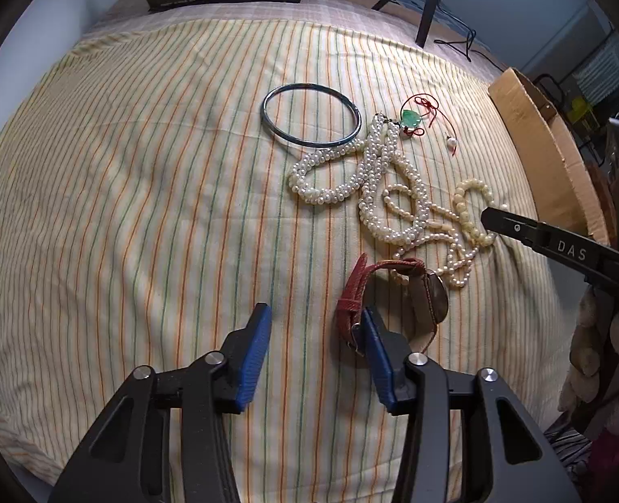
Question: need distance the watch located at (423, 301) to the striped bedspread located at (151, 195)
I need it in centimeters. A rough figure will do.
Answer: about 16cm

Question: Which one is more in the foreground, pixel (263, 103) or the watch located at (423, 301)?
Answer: the watch located at (423, 301)

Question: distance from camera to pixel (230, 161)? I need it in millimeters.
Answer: about 133mm

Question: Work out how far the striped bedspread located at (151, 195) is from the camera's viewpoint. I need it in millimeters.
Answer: about 119mm

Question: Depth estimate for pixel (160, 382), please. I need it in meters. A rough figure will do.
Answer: about 0.06m

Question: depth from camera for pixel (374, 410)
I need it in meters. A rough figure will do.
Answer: about 0.12m

